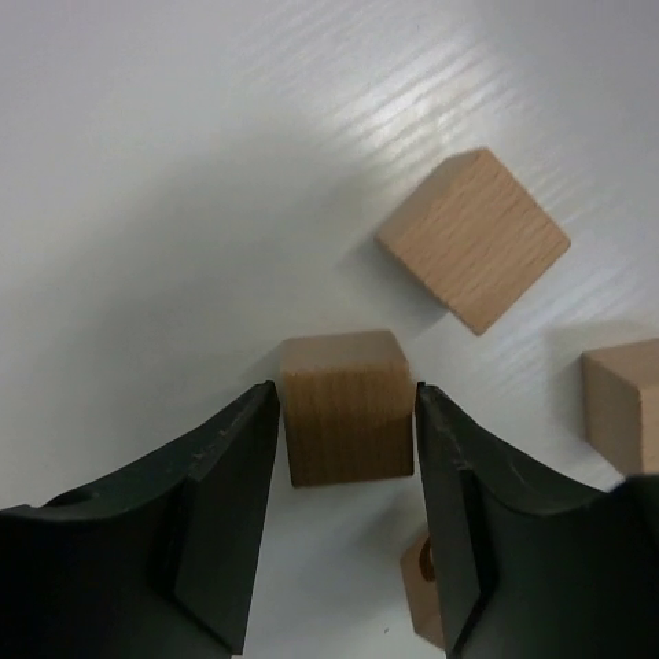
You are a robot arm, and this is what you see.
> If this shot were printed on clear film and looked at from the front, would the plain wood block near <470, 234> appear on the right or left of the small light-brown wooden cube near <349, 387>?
Right.
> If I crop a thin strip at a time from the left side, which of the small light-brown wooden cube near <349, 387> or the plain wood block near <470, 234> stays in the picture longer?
The plain wood block.
